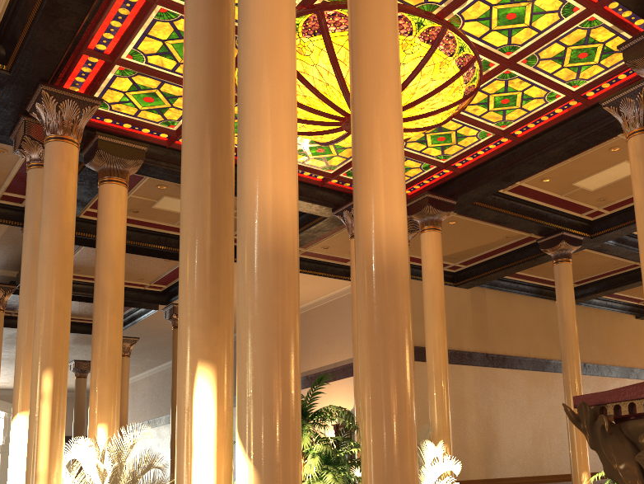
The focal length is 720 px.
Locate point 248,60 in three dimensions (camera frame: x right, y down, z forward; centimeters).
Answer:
(-43, -104, 447)

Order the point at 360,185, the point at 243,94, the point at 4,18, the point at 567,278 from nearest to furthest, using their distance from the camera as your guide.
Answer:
the point at 243,94 < the point at 360,185 < the point at 4,18 < the point at 567,278

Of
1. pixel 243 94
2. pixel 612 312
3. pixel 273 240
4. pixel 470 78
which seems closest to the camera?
pixel 273 240

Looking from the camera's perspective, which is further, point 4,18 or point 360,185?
point 4,18

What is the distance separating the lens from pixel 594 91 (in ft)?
30.4

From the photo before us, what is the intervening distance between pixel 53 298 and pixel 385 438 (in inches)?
203

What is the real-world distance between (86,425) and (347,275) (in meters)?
22.3

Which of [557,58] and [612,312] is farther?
[612,312]

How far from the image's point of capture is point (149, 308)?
18252 millimetres

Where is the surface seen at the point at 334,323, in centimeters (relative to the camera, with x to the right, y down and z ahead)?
(36, 210, 1850)

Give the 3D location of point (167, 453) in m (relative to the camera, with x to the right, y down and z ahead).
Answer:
(-5.53, 7.73, 26.39)

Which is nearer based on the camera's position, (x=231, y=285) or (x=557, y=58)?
(x=231, y=285)

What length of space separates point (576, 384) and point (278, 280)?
33.5ft

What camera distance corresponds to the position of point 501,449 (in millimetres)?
16292

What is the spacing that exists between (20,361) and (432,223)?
246 inches

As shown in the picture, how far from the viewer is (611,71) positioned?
8.82m

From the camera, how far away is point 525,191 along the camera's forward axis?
487 inches

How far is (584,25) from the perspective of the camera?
26.2 feet

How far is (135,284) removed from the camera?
17.3 m

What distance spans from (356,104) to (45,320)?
4747 millimetres

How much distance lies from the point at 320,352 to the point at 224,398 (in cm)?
1444

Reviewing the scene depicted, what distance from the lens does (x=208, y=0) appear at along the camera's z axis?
539cm

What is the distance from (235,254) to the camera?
14.8m
